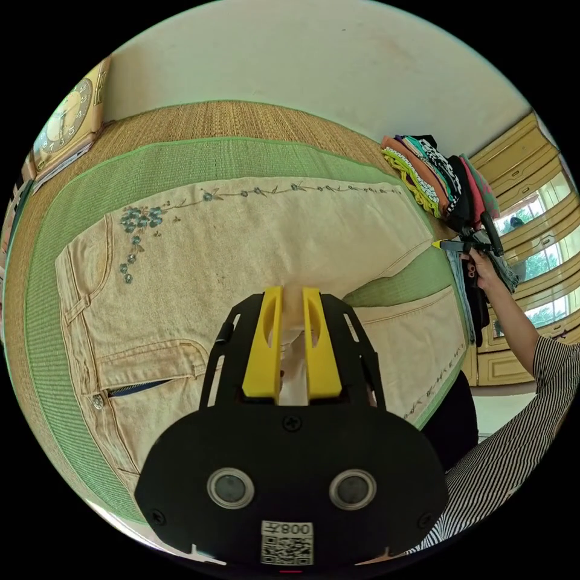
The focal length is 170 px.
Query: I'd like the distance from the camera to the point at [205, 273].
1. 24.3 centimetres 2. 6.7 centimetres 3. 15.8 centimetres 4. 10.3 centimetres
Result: 3.
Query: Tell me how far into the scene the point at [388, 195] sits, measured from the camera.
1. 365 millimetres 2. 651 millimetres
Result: 1.
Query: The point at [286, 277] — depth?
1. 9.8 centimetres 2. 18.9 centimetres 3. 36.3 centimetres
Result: 2.
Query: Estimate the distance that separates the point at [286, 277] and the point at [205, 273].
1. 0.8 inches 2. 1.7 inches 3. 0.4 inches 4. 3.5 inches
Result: 4.
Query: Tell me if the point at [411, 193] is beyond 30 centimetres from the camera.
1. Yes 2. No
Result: 1.
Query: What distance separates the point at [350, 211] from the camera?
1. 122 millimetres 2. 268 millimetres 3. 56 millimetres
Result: 2.
